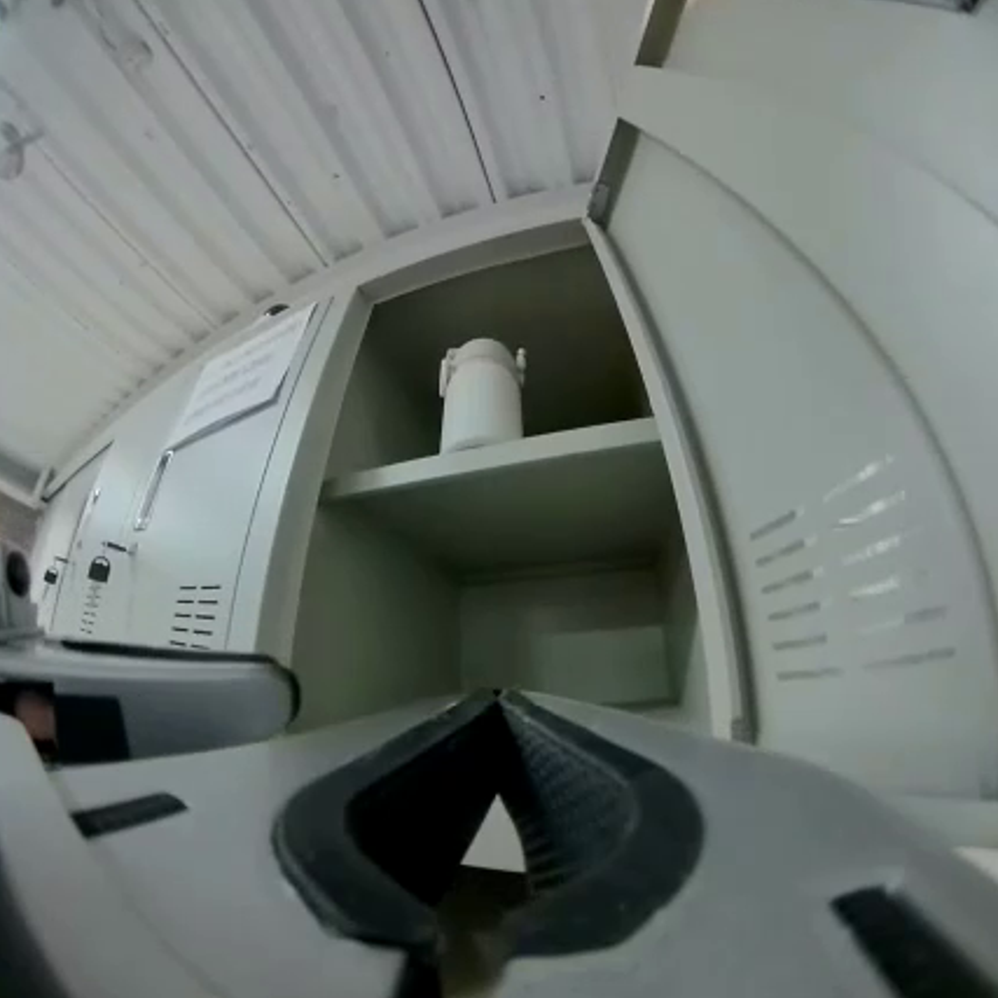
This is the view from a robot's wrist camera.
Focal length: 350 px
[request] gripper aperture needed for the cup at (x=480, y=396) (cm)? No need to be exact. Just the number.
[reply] 7
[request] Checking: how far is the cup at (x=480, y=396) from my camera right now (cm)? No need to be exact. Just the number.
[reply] 28
